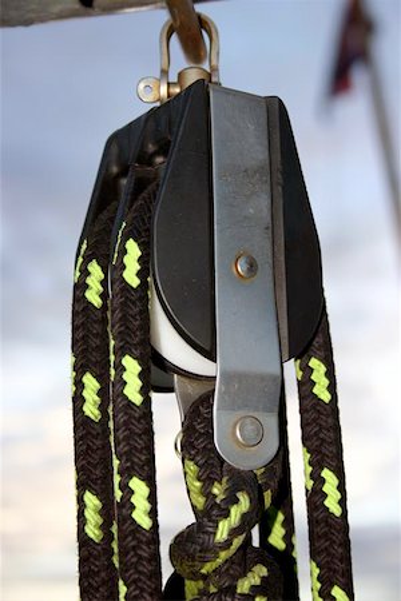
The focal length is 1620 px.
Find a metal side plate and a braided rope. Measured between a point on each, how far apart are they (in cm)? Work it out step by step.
Metal side plate: pixel (245, 283), depth ≈ 41.9 cm
Braided rope: pixel (135, 405), depth ≈ 40.2 cm
Offset in the image plane ≈ 4.1 cm
Depth offset = 41.9 - 40.2 = 1.7 cm
Distance = √(offset in the image plane² + depth offset²) = √(4.1² + 1.7²) = 4.4 cm
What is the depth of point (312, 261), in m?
0.437
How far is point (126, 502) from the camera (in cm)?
39.7
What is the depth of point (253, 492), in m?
0.404
